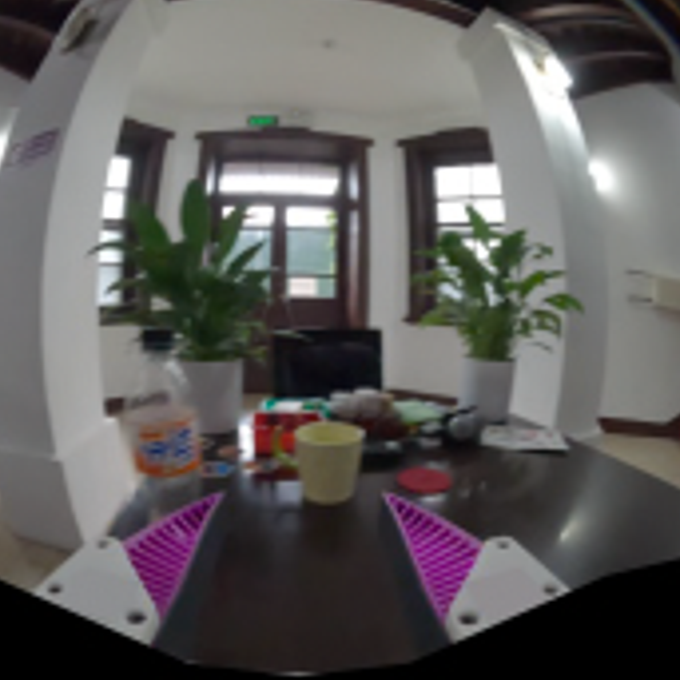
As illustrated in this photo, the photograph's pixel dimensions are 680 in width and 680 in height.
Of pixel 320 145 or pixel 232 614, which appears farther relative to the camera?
pixel 320 145

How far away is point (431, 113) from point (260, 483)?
4.113m

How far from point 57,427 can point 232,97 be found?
11.562 feet

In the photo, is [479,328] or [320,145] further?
[320,145]

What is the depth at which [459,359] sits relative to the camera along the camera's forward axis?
355.1 centimetres

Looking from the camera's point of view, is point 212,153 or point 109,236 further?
point 212,153

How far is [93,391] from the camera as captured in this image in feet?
4.087

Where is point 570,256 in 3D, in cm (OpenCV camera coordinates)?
(103.4, -38.0, 124.8)

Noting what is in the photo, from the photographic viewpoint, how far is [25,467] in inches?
33.51

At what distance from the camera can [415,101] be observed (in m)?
3.000

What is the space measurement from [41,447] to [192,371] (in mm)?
920

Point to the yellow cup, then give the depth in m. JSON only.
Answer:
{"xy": [332, 459], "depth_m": 0.413}

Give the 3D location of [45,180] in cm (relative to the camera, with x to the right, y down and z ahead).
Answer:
(-104.8, -62.1, 81.1)

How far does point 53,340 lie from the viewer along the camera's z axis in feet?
3.097

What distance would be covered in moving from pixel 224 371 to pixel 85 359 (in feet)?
3.213

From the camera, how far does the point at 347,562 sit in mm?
305

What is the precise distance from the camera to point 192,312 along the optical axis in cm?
64.2

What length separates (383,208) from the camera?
3.667 m
